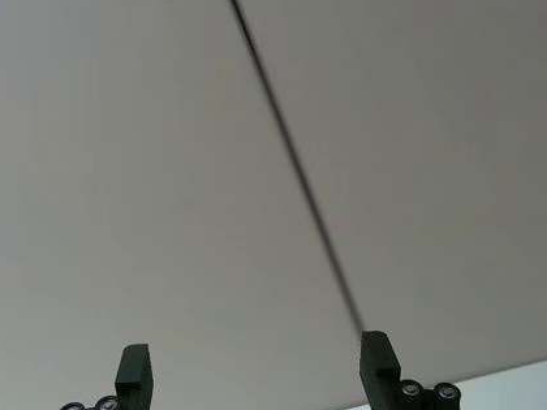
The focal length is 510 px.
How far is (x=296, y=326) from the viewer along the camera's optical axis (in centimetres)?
37.3

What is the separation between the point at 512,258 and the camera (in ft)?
1.109

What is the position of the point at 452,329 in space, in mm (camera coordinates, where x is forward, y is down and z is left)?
(369, 88, -126)

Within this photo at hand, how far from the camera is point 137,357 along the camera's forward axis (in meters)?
0.155

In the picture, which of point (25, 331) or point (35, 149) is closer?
point (35, 149)

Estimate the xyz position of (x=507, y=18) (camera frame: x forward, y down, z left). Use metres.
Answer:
(0.273, -0.097, -0.122)

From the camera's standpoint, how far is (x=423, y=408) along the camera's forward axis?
143 mm

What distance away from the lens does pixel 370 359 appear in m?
0.158

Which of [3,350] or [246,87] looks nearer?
[246,87]

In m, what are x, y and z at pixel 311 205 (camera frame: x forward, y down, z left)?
(0.327, 0.000, -0.024)

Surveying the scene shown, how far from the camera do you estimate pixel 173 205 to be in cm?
33.1

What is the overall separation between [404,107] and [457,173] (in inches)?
2.13

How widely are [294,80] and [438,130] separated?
0.088 m

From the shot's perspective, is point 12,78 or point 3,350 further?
point 3,350

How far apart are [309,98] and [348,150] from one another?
0.040m

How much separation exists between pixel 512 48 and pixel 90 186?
0.261 metres

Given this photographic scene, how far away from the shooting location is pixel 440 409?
138 mm

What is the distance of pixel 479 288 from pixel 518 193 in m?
0.072

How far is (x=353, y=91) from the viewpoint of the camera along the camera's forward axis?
293 mm

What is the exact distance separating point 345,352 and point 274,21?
239mm

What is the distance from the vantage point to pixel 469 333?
370 millimetres
